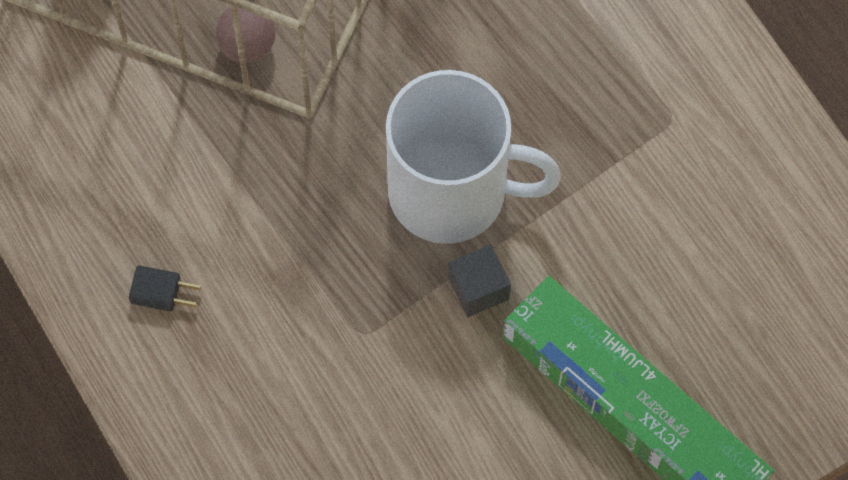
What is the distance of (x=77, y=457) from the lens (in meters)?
2.441

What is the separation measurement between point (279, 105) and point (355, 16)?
8.8 centimetres

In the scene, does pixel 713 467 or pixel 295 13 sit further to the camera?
pixel 295 13

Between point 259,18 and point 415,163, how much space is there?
0.492 ft

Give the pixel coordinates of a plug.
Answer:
(158, 289)

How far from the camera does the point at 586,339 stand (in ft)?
5.044

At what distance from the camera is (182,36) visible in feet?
5.238

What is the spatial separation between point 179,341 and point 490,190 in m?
0.238

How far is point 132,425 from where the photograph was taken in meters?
1.554

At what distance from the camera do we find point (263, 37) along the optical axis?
1.619 meters

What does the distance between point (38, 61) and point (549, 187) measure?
1.261 feet

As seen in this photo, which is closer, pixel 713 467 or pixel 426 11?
pixel 713 467

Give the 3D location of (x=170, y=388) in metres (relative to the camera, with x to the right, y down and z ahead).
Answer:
(-0.172, 0.101, 1.564)

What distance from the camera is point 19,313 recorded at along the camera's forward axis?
2498 mm

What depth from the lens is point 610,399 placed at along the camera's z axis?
1523 millimetres

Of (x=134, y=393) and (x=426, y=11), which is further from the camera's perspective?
(x=426, y=11)

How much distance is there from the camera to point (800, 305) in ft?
5.205

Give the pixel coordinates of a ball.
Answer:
[251, 33]

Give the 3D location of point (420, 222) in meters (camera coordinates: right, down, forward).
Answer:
(-0.002, -0.012, 1.575)
